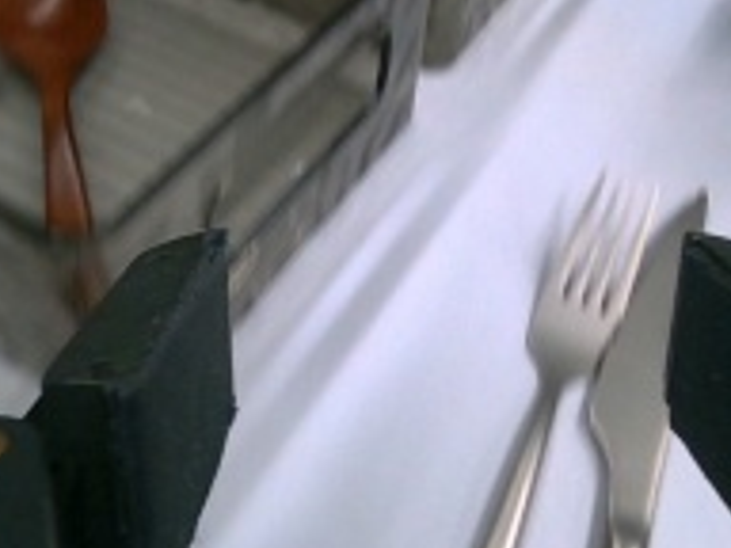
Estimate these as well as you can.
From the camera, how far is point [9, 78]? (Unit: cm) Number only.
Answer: 29.0
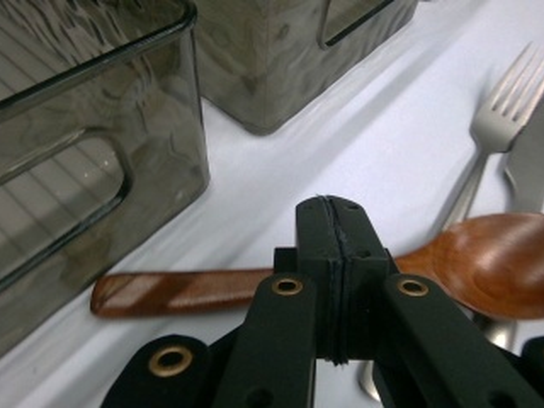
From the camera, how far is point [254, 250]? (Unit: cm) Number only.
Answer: 14.8
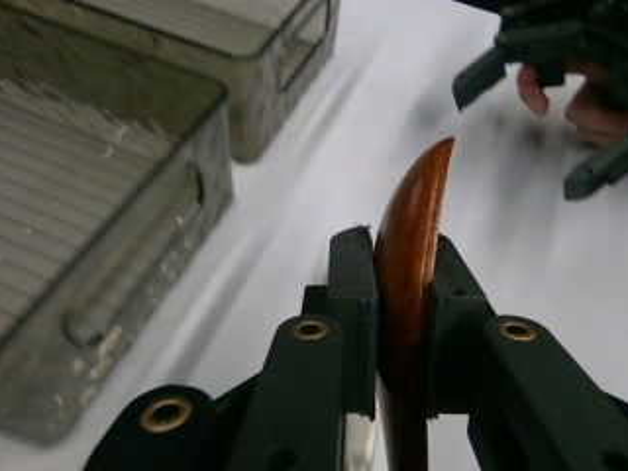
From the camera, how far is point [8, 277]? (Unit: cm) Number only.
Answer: 21.7
